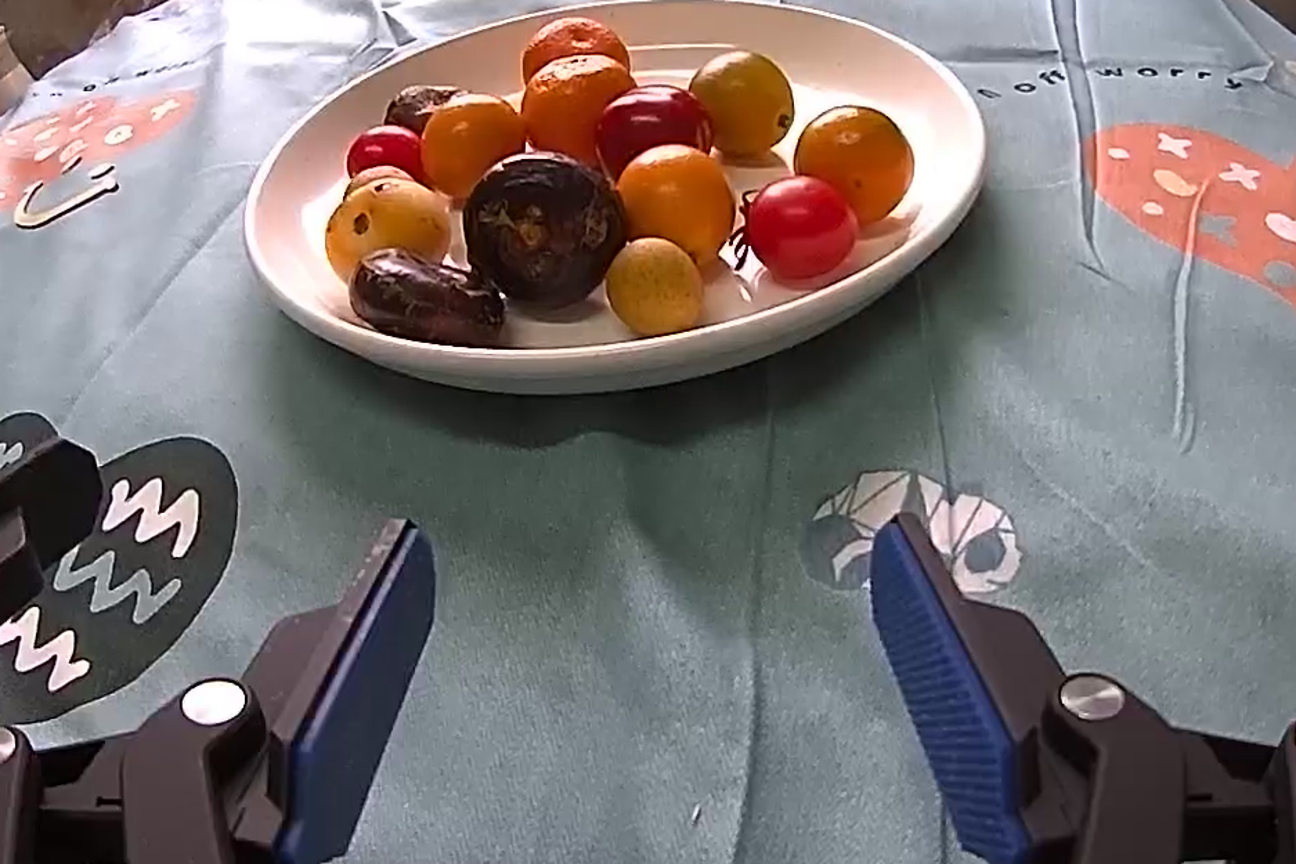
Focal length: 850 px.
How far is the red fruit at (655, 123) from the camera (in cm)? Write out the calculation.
Actual span ≈ 3.7 cm
Endpoints: (596, 141), (704, 109)
Span in the image = sqrt((704 - 596)^2 + (141 - 109)^2) = 113 px
Distance from the camera = focal length * actual span / span in the image = 850 * 3.7 / 113 = 27.8 cm
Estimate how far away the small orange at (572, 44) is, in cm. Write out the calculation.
Actual span ≈ 4.1 cm
Endpoints: (523, 52), (622, 38)
Span in the image = sqrt((622 - 523)^2 + (52 - 38)^2) = 100 px
Distance from the camera = focal length * actual span / span in the image = 850 * 4.1 / 100 = 34.8 cm
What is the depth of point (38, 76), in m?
1.238
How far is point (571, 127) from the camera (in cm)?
29.5
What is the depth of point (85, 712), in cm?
15.4
